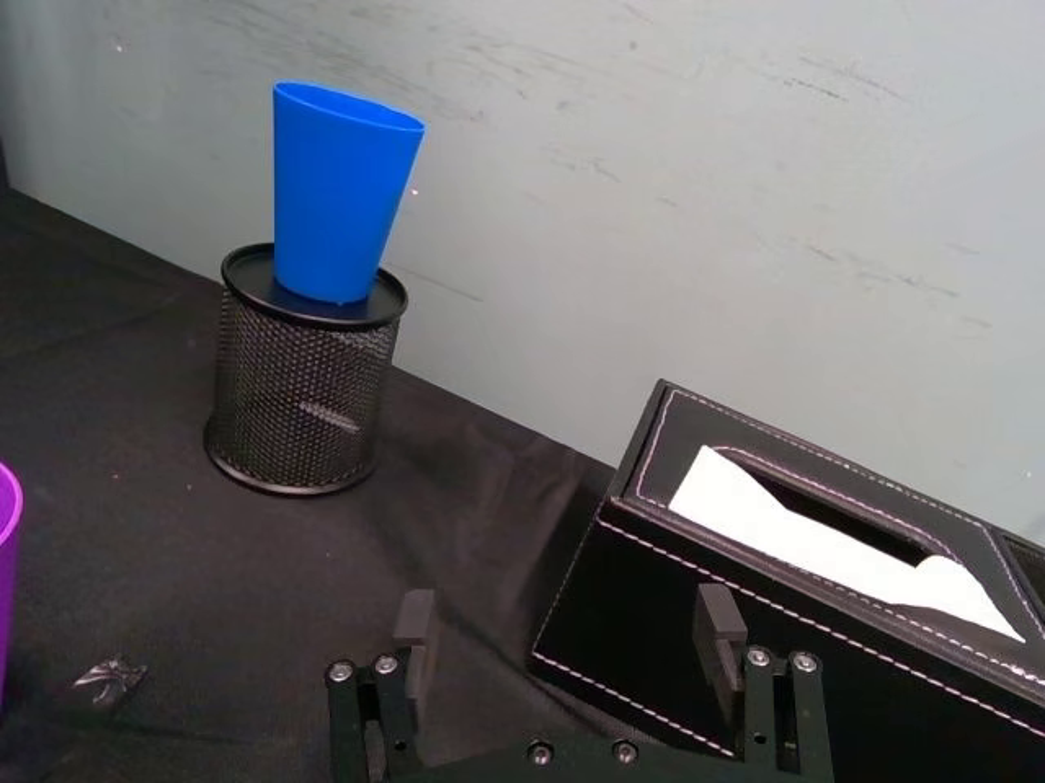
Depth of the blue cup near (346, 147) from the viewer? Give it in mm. Depth: 248 mm.
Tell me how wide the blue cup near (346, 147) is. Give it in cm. 5.1 cm wide.
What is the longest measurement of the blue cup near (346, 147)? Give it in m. 0.094 m or so.
